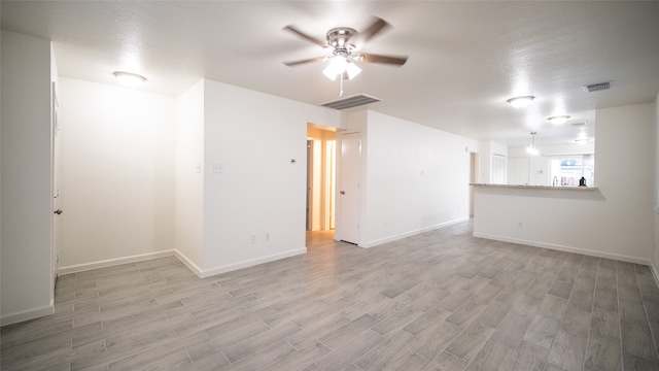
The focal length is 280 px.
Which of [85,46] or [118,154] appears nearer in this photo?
[85,46]

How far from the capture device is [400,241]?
5.58 metres

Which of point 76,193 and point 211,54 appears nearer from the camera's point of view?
point 211,54

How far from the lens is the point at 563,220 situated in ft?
16.5

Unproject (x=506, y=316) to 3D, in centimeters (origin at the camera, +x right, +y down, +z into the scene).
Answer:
(168, 125, 262)

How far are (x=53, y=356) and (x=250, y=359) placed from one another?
4.79 feet

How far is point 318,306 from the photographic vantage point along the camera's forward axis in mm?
2795

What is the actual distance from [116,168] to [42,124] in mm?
1561

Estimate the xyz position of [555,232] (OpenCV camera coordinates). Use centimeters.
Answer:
(418, 87, 511)

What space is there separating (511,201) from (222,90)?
5.73 meters

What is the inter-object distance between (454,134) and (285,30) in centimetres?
659

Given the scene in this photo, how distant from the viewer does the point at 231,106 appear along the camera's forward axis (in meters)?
3.75

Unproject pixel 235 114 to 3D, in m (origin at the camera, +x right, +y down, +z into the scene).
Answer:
(-1.30, -0.97, 3.79)

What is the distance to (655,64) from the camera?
2861 mm

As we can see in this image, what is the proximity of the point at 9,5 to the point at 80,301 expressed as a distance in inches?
105

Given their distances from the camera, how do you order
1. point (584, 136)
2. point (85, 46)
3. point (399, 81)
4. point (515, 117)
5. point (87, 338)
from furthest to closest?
1. point (584, 136)
2. point (515, 117)
3. point (399, 81)
4. point (85, 46)
5. point (87, 338)

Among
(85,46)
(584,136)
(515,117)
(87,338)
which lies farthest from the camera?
(584,136)

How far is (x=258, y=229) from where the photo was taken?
4066 millimetres

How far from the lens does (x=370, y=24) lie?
2.18m

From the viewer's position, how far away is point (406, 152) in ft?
19.7

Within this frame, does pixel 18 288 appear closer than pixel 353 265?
Yes

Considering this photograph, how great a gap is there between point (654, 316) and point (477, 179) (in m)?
6.77

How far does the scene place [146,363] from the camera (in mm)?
1954
